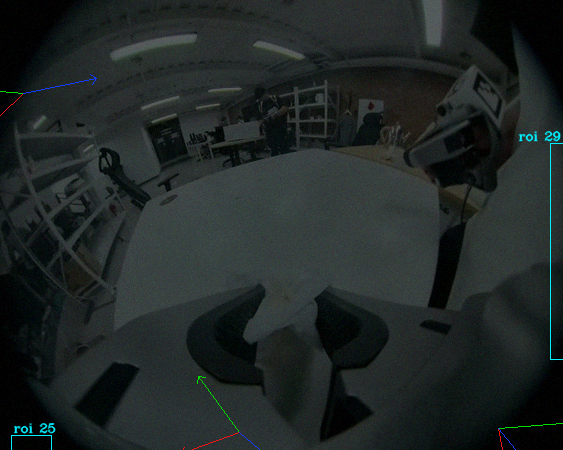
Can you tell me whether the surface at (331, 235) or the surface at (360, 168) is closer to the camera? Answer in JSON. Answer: {"answer": "surface at (331, 235)"}
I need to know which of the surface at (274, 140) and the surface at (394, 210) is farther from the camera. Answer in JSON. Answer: {"answer": "surface at (274, 140)"}
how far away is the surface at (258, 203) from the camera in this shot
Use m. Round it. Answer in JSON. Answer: {"answer_m": 0.24}
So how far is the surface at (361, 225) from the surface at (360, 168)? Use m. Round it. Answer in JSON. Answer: {"answer_m": 0.31}
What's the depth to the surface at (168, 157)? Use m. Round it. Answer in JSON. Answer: {"answer_m": 4.63}
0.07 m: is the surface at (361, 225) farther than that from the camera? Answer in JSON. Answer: {"answer": true}
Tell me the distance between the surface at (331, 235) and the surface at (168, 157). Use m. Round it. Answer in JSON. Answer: {"answer_m": 7.71}
